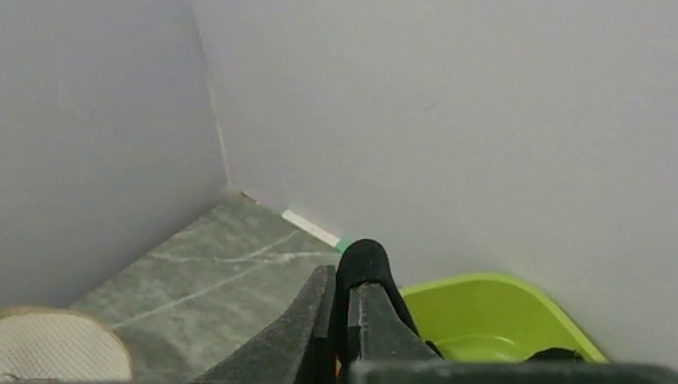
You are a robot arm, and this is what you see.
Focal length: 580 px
Query: How far does the camera sit from the surface at (x=649, y=58)?
Result: about 329mm
Query: Distance of the surface at (x=369, y=164) from the lens?
Result: about 564mm
Query: I'm checking: the surface at (x=419, y=267) further than 1200mm from the camera?
Result: no
Query: Work out how far the surface at (x=473, y=306) is from the camera's viewpoint.
Result: about 505mm
Query: Between the surface at (x=545, y=144) and the surface at (x=391, y=152), how much farther out is the latter?
Result: about 124mm
